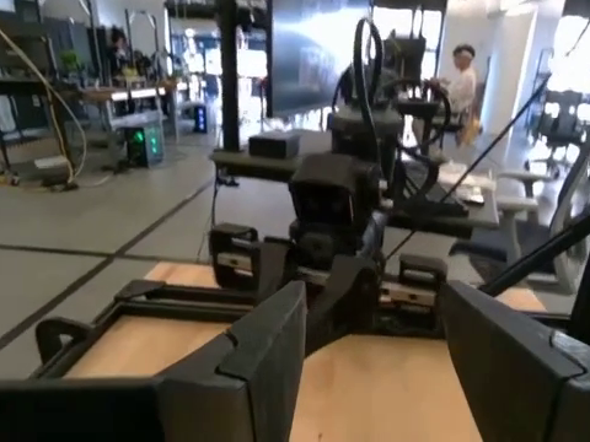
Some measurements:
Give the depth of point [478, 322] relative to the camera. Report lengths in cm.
About 8 cm.
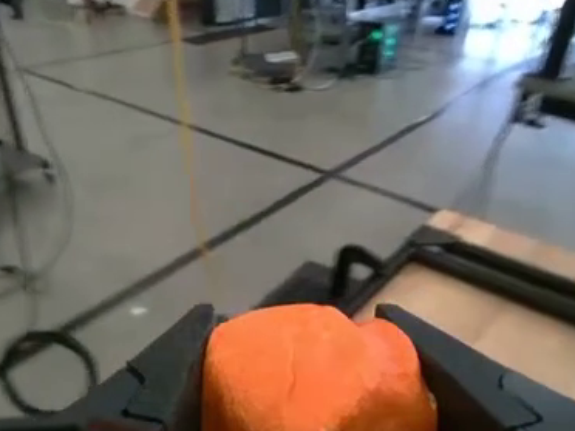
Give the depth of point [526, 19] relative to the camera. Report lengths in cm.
About 549 cm.
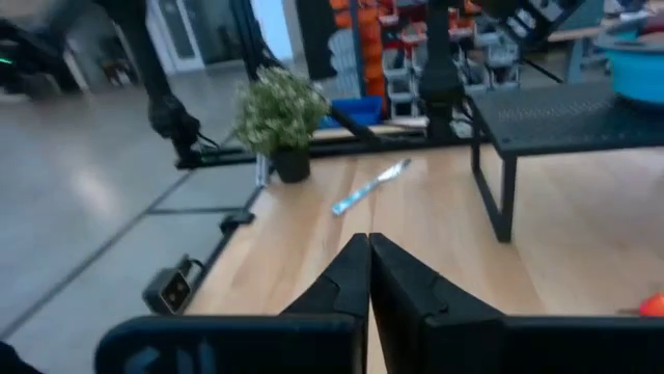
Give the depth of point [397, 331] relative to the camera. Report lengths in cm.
About 7 cm.
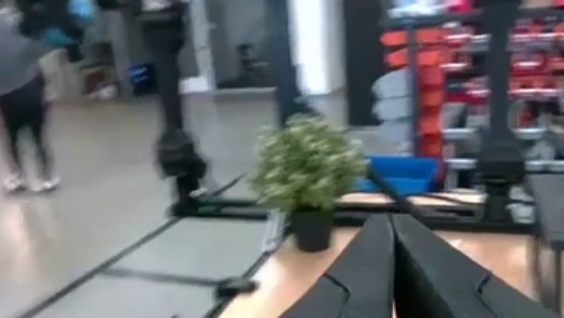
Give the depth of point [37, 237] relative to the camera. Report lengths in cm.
About 333 cm.
